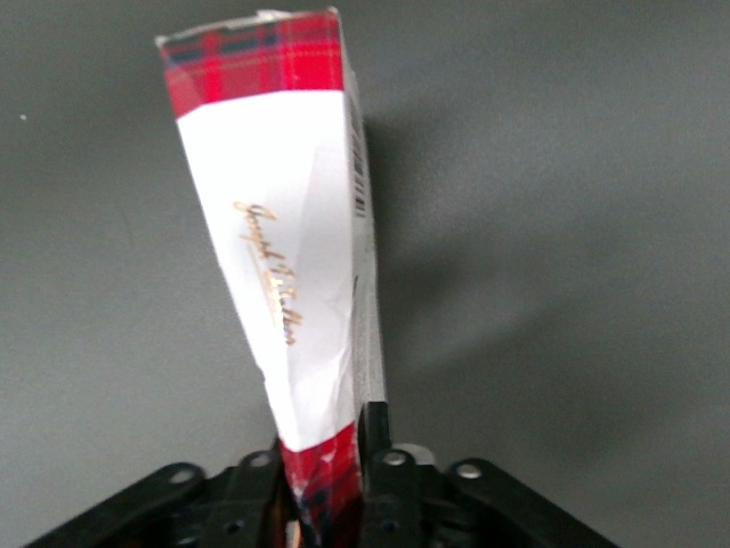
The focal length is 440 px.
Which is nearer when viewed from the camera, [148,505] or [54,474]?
[148,505]

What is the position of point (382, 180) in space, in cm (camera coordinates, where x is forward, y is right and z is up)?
(19.1, 0.6, 4.3)

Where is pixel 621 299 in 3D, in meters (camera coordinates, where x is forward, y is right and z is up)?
(0.184, 0.105, -0.008)

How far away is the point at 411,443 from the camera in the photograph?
0.199 m

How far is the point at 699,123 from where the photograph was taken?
0.174m

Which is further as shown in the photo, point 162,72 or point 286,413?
point 162,72

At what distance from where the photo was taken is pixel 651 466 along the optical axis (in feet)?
0.617

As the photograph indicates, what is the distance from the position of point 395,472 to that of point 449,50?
162 mm

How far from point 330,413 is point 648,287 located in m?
0.150

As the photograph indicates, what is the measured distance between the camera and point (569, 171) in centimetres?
18.1

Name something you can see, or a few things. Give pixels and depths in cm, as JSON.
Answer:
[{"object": "box", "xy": [325, 464], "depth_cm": 10.5}]

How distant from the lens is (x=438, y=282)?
0.191 meters

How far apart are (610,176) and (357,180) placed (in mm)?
127

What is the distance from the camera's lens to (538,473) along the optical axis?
0.635ft

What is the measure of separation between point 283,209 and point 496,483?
80mm

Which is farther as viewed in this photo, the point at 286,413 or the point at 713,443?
the point at 713,443

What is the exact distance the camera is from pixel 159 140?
199mm

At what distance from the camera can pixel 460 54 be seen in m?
0.182
